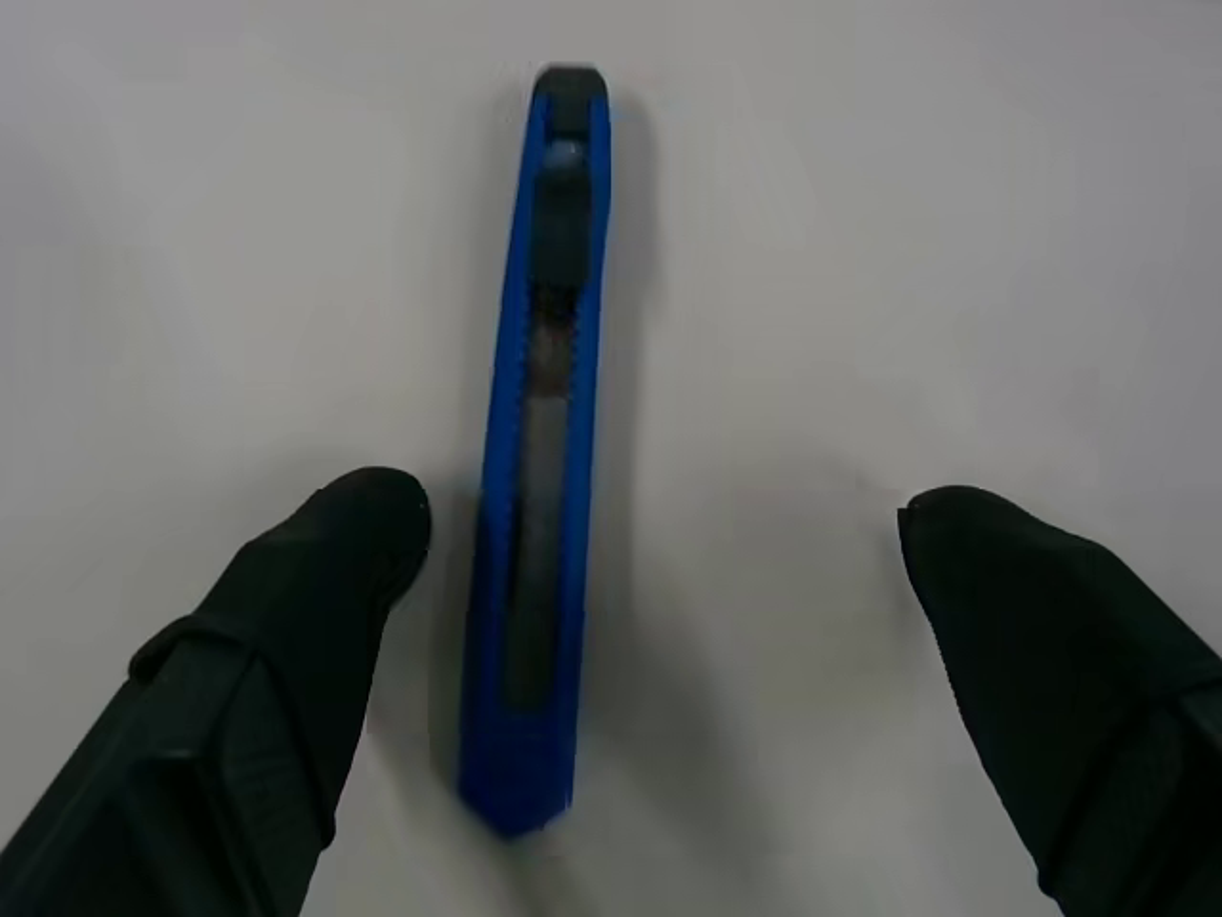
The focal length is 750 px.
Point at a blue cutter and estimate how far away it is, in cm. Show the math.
Location: (527, 591)
Edges: (486, 448), (591, 454)
Size in pixels = sqrt((591 - 486)^2 + (454 - 448)^2) = 105 px
Physical size ≈ 1.5 cm
Distance = focal length * physical size / size in pixels = 750 * 1.5 / 105 = 10.7 cm
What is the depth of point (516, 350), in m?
0.112
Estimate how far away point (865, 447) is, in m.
0.111
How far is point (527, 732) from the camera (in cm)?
9.7
